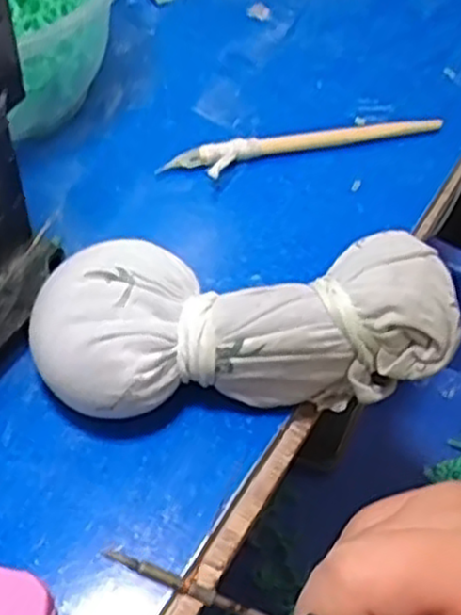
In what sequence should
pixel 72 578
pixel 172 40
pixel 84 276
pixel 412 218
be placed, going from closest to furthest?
pixel 72 578, pixel 84 276, pixel 412 218, pixel 172 40

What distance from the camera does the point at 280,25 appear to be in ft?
1.294

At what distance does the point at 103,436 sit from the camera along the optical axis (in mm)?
250

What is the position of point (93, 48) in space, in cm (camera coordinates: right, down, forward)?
(-5.7, -10.2, 32.9)

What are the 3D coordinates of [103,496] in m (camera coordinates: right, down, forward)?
(-0.042, 0.062, 0.237)

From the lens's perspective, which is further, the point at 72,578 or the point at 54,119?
the point at 54,119

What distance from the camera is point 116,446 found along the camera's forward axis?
24.8cm

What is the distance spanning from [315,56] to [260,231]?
0.359 feet

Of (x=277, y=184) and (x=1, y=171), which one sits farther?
(x=277, y=184)

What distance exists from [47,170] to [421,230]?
0.520 feet

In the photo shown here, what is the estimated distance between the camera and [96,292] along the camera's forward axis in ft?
0.786

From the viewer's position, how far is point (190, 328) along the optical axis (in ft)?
0.789

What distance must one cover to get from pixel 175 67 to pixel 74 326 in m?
0.177

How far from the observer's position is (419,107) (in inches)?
14.21

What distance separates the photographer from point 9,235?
0.886ft

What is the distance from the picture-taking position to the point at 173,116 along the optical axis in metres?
0.349

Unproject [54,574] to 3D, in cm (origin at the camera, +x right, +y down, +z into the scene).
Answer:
(-5.5, 8.2, 22.0)

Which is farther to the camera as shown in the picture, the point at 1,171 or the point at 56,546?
the point at 1,171

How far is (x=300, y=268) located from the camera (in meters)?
0.300

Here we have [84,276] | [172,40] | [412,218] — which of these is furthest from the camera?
[172,40]

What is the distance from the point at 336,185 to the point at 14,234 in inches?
5.30

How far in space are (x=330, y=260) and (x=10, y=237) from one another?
122mm
